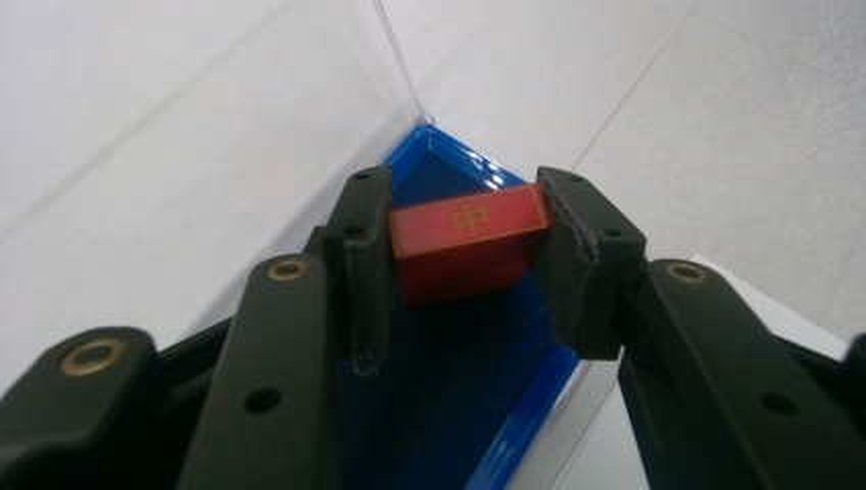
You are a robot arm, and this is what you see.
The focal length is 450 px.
1. How far away from the viewer does the small red block sit?
A) 0.098 metres
B) 0.185 metres
C) 0.052 metres
D) 0.349 metres
A
2. Set the gripper width for the small red block: how wide is it?
A) 0.010 metres
B) 0.035 metres
C) 0.019 metres
D) 0.005 metres
B
